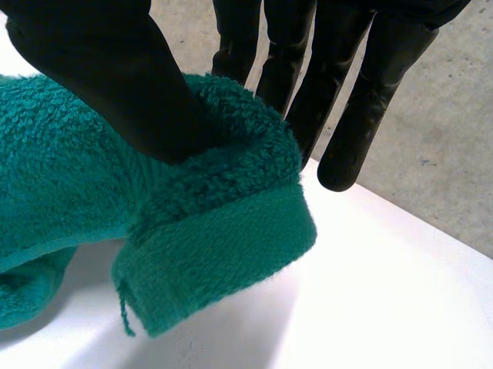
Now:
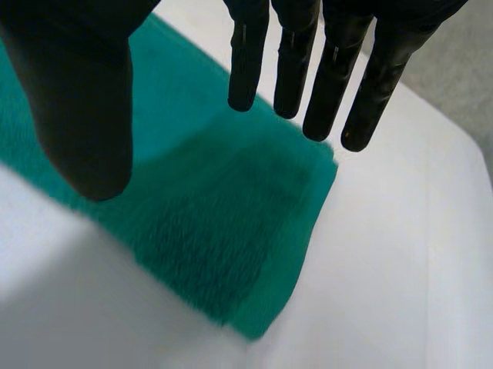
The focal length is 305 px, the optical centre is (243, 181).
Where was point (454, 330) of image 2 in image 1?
out of view
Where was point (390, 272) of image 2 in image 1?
out of view
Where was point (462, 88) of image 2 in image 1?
[474, 217]
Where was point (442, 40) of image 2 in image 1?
[444, 179]
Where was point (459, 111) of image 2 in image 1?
[478, 237]
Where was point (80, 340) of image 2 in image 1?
out of view
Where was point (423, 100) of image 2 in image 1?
[441, 230]
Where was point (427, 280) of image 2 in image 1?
out of view
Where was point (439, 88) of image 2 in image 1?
[453, 218]
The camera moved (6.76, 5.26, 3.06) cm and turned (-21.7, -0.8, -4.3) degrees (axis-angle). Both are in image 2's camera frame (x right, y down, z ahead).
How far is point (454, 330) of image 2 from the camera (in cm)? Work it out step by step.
Match in image 1: out of view, so can't triangulate
Depth by eye ~ 23.5 cm
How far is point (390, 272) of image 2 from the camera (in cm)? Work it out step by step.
Match in image 1: out of view, so can't triangulate
Depth by eye ~ 23.9 cm
